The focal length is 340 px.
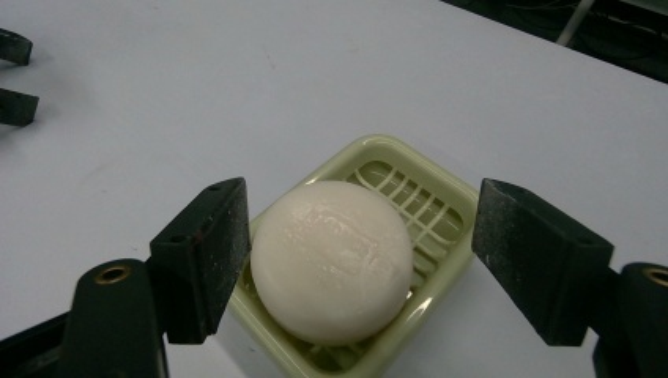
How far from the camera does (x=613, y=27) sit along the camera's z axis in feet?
4.79

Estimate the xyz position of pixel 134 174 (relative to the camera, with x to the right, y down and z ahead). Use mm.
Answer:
(-128, -9, 220)

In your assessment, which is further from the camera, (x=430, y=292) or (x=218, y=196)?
(x=430, y=292)

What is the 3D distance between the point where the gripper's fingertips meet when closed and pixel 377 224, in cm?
2.8

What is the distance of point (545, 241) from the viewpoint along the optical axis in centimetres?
7.3

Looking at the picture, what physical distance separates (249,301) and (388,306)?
5.7 cm

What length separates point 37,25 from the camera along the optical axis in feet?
1.05

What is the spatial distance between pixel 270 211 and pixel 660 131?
0.28 m

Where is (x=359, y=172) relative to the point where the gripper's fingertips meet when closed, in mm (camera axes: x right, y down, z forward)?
(6, -16, 83)

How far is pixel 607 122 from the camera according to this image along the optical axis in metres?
0.24

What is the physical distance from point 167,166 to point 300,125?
0.09 m

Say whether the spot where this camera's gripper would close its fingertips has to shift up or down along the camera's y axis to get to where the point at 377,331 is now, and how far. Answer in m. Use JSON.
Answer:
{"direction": "down", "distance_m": 0.048}

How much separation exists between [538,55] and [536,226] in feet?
0.90

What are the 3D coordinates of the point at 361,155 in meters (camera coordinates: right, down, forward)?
(0.016, -0.019, 0.191)

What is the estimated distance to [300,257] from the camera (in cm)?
13.0

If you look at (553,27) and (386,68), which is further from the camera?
(553,27)

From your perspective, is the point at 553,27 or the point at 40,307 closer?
the point at 40,307

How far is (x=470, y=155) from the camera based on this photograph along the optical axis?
0.744ft

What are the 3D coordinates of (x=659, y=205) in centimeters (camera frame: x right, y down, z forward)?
(19.5, 1.0, 20.4)

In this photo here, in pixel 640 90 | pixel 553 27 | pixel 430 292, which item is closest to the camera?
pixel 430 292

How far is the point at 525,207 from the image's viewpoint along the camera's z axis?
8.0cm

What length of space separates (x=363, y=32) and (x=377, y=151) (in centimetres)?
16.7

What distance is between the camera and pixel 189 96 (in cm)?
26.2

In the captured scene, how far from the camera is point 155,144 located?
235 millimetres

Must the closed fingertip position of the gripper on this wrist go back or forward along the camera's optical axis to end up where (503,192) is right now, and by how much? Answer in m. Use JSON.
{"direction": "back", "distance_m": 0.024}

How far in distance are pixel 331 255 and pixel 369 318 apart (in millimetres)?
27

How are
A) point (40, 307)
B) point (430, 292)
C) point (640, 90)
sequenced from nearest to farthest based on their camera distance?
point (430, 292) → point (40, 307) → point (640, 90)
